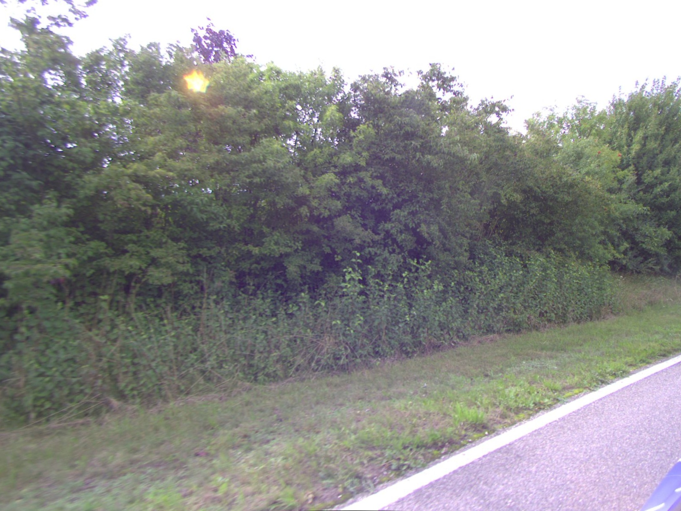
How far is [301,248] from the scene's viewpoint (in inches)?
299

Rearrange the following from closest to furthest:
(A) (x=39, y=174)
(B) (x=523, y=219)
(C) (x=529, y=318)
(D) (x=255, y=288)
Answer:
1. (A) (x=39, y=174)
2. (D) (x=255, y=288)
3. (C) (x=529, y=318)
4. (B) (x=523, y=219)

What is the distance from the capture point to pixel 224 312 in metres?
6.43

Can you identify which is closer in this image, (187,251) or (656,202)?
(187,251)

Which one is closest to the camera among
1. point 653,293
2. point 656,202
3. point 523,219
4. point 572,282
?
point 572,282

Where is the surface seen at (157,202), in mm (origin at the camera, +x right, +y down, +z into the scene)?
(-2366, -662, 5549)

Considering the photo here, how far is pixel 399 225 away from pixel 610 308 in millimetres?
6399

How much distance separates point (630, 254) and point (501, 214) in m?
7.07

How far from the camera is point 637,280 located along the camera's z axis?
14716mm

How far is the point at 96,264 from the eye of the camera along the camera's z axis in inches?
209

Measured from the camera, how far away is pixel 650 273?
15.6m

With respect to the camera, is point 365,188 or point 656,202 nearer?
point 365,188

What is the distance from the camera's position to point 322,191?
7.22m

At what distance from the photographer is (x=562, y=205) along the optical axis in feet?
39.5

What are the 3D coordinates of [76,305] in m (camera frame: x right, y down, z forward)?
(-3.44, 0.62, 5.63)

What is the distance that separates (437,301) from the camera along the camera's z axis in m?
7.88

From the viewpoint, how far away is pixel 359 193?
294 inches

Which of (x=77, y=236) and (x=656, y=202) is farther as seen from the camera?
(x=656, y=202)

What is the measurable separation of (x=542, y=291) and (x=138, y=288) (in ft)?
26.4

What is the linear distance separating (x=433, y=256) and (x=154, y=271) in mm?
5023

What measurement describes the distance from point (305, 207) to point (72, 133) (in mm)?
3295

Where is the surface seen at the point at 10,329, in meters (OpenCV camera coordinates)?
(-3.45, 0.74, 4.54)

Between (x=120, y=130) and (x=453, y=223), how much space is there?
19.8 feet
